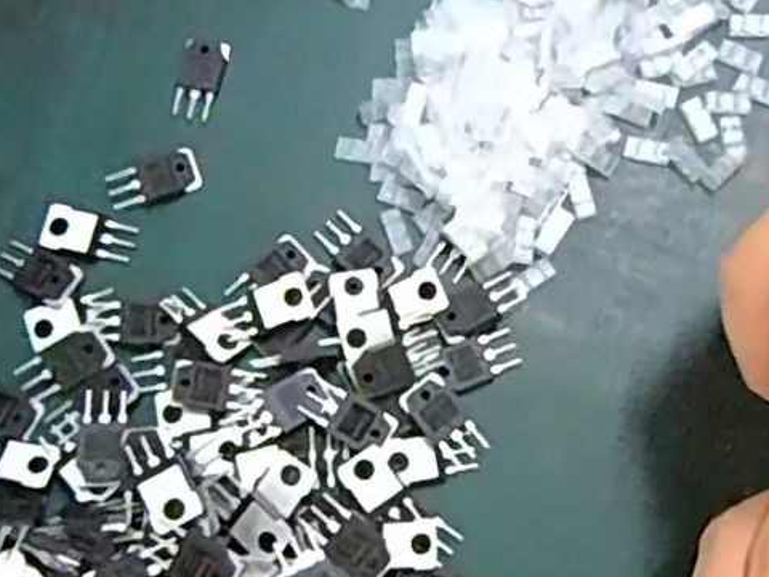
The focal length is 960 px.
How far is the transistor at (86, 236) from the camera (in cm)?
32.8
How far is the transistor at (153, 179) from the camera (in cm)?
33.2
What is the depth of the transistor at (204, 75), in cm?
33.9
